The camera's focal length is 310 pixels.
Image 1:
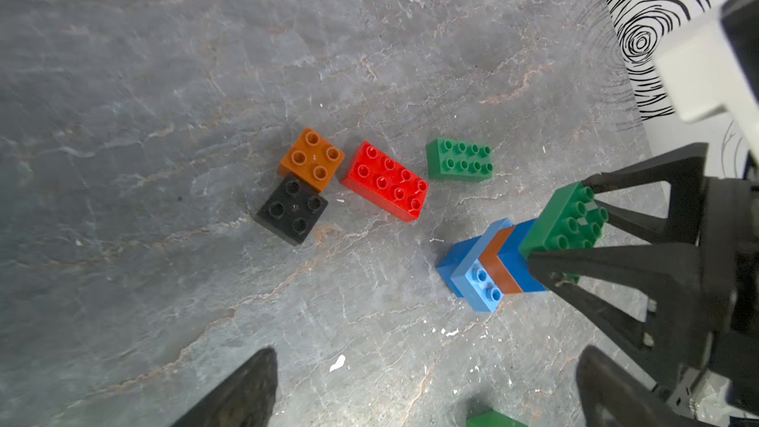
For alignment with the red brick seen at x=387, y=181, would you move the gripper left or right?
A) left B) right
A
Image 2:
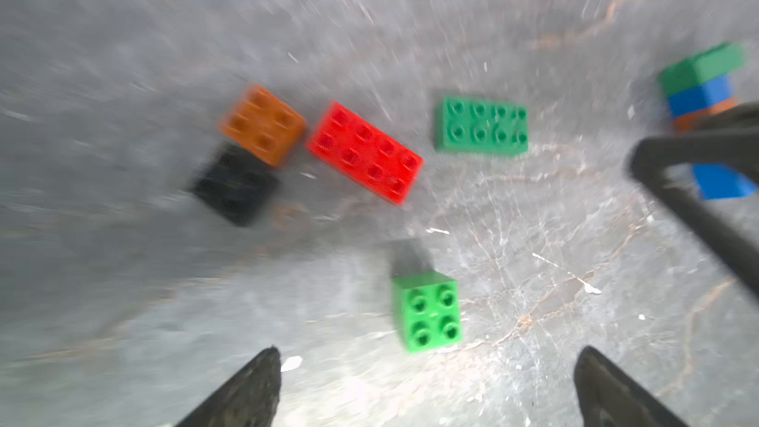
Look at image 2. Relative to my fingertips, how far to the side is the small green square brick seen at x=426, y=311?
Right: 1mm.
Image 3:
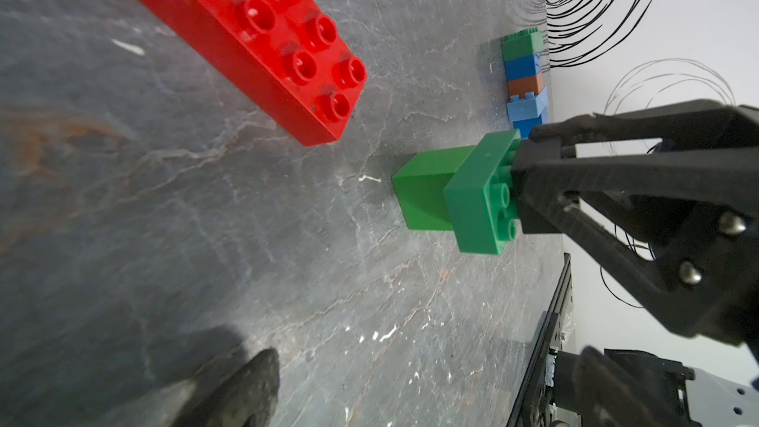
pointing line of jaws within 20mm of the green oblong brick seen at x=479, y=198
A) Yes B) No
B
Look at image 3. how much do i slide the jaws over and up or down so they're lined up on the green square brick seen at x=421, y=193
Left: 2mm, up: 13mm.
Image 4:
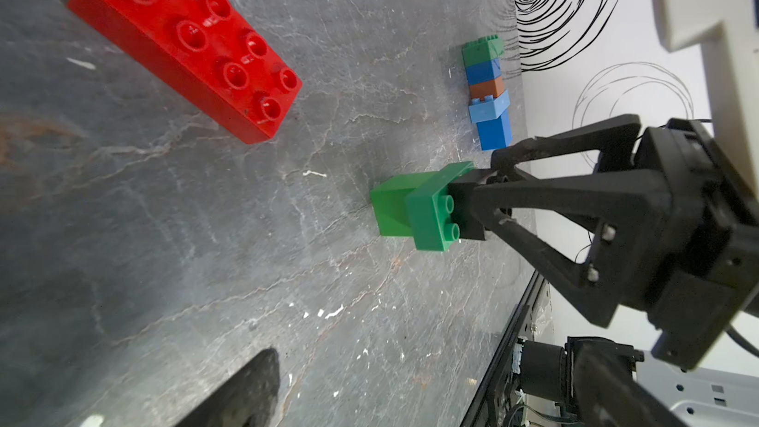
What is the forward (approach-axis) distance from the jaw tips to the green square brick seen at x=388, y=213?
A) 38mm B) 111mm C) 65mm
B
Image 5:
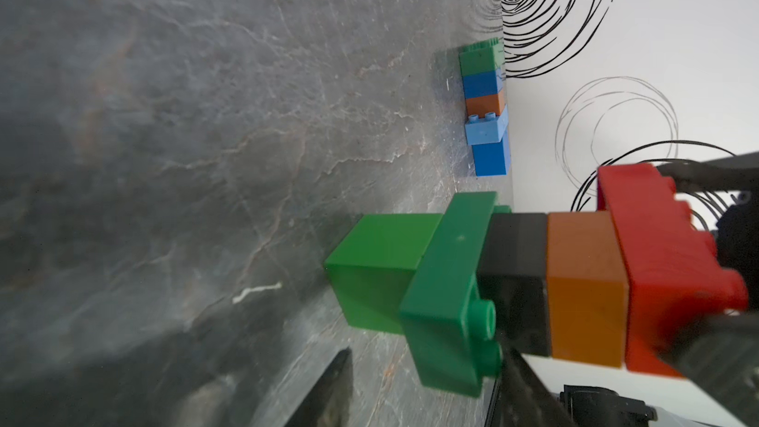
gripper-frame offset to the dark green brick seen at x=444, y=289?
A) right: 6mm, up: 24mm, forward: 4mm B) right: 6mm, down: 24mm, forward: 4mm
A
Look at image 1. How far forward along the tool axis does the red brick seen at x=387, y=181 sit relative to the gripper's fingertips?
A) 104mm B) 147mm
B
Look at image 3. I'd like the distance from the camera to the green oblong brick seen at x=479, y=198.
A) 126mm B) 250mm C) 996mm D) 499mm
A
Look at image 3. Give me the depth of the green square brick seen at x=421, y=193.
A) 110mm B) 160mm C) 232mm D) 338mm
B
